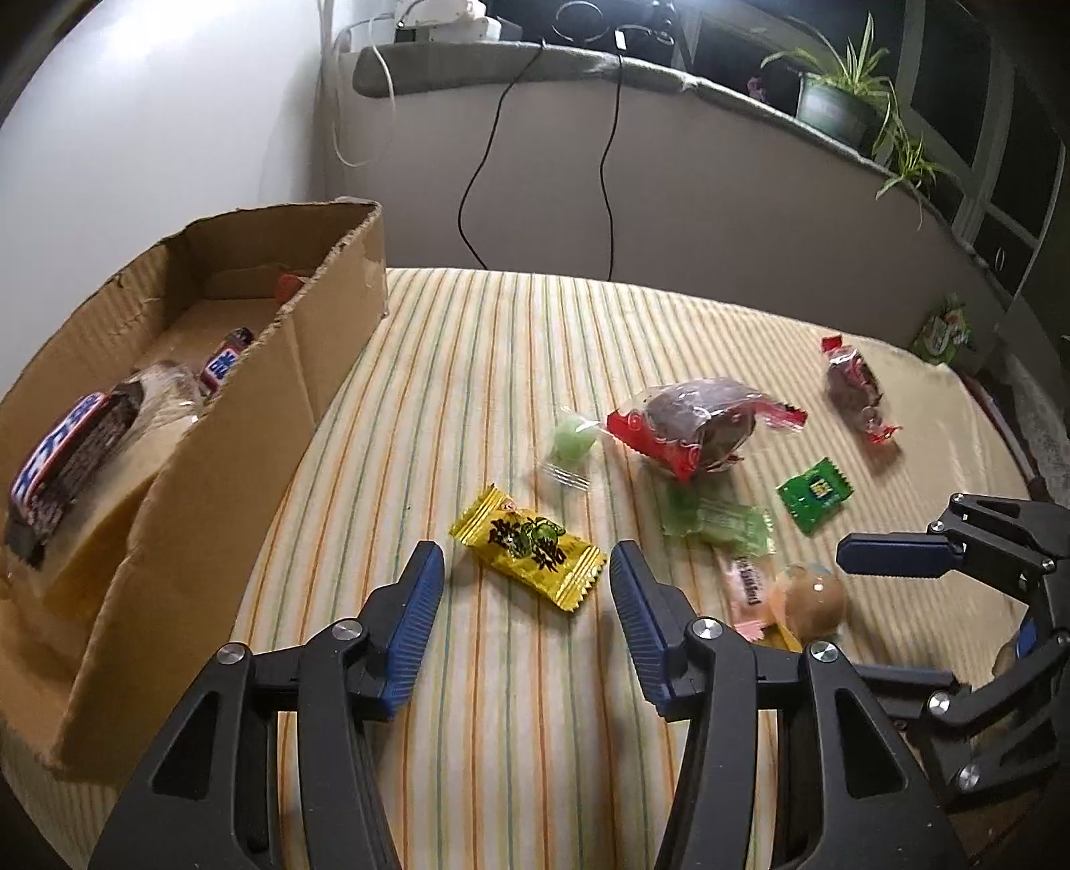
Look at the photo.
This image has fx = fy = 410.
[request] Which direction, left or right, would a camera pan that heads away from the cardboard box seen at <247, 439>?
[reply] Right
[request] Would it be wrong to say the part of the cardboard box seen at <247, 439> is in the left half of the picture?
[reply] No
